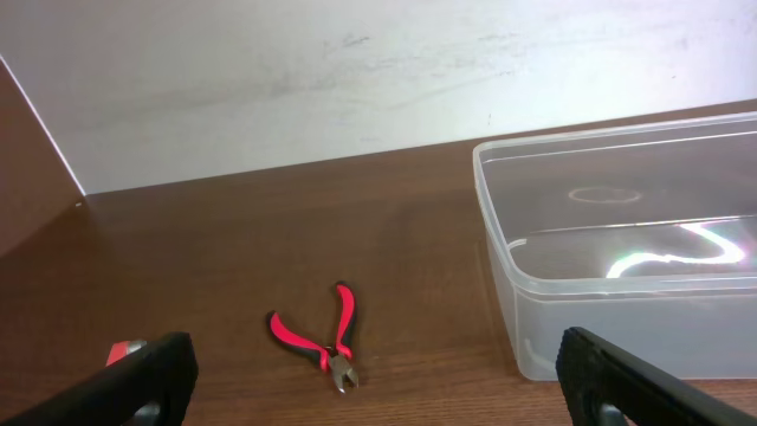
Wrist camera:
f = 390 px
How much left-right adjustment before the fingers are lined up with the container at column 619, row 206? Roughly is fine.
=> About 23 cm right, I think.
Is the gripper going to be short of the container even after moving 10 cm in the direction it points? (Y/N)
=> Y
